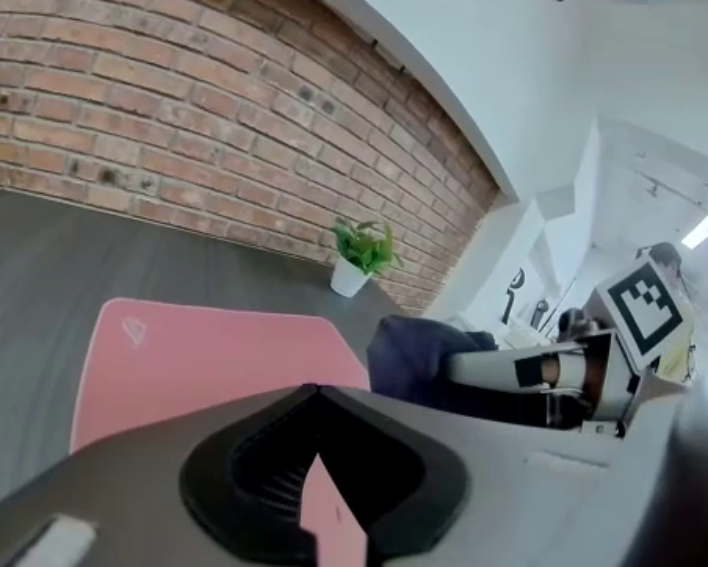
As far as I can tell, the point at (x=486, y=299) is 1333 mm from the camera.
From the lens, the point at (x=323, y=105) is about 528 mm away.
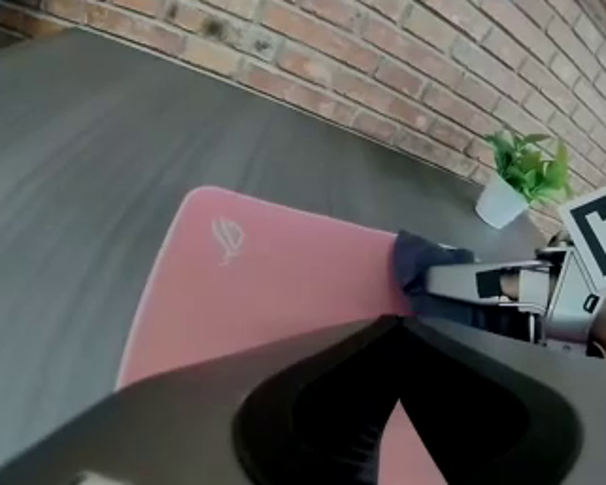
As far as I can tell, the point at (x=412, y=251) is 252 mm from the camera.
From the lens, the point at (x=535, y=314) is about 164 mm away.
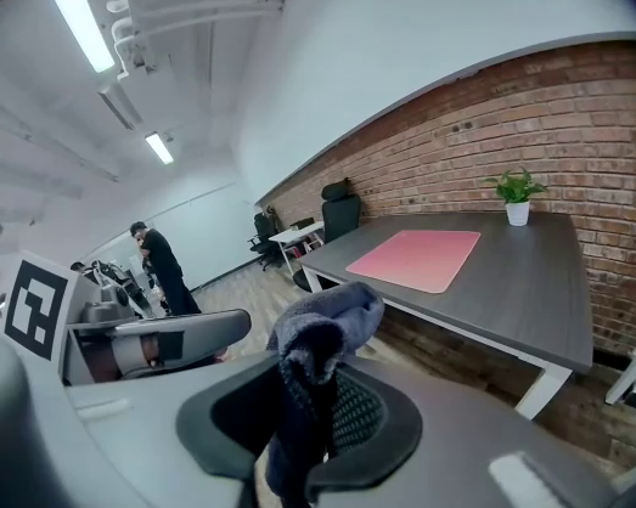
As far as I can tell, the point at (x=285, y=179) is 2361 mm from the camera.
From the lens, the point at (x=157, y=276) is about 2013 mm away.
